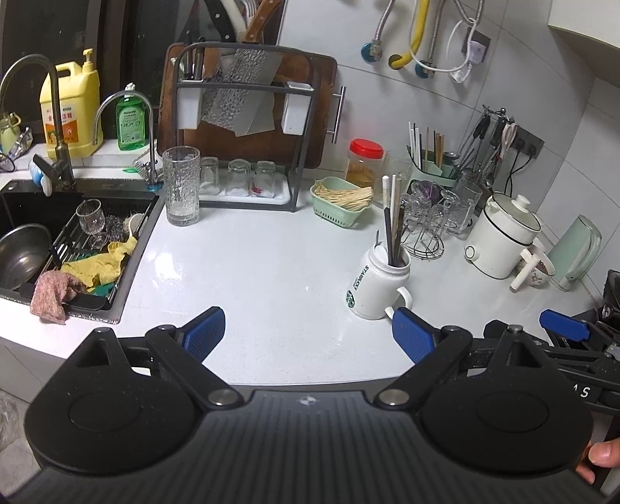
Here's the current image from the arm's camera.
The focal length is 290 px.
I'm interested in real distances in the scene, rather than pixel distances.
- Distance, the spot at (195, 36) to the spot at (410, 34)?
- approximately 553 millimeters
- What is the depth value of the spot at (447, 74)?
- approximately 662 millimeters
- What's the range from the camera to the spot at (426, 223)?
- approximately 728 millimeters
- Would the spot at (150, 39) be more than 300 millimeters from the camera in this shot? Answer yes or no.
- yes
